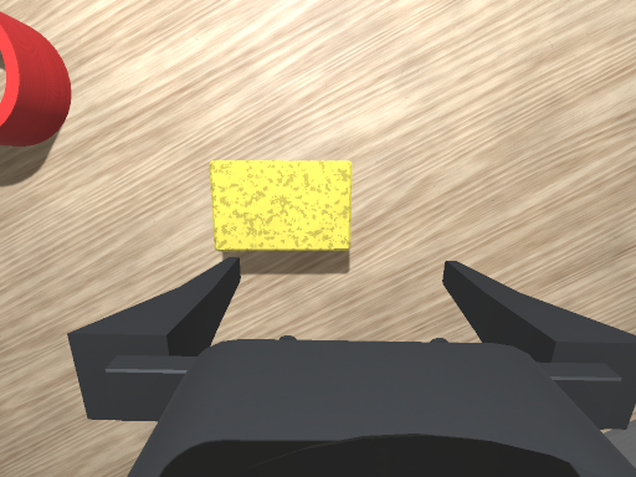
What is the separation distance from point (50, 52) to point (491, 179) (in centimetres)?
35.2

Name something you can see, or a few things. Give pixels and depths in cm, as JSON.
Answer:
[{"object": "sponge", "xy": [281, 205], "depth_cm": 24.3}]

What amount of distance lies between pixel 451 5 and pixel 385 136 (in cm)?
10.6

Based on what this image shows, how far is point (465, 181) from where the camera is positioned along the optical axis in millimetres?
282

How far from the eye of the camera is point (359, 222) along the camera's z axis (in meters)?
0.29

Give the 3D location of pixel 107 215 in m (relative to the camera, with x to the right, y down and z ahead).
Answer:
(-0.175, -0.019, 0.280)

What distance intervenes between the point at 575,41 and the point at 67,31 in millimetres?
388

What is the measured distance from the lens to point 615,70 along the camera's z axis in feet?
0.88

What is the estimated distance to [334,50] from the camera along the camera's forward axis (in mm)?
259

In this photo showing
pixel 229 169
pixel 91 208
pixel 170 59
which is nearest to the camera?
pixel 229 169

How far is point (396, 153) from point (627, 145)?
19.3 centimetres

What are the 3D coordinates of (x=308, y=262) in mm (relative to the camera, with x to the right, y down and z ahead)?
(-8, 21, 293)

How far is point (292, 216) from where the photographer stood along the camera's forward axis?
9.64 inches

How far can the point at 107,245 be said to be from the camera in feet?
0.93

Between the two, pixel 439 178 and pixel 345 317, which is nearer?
pixel 439 178

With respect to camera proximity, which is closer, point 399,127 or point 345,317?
point 399,127

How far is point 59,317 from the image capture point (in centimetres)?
29.6

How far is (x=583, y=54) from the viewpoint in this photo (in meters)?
0.27
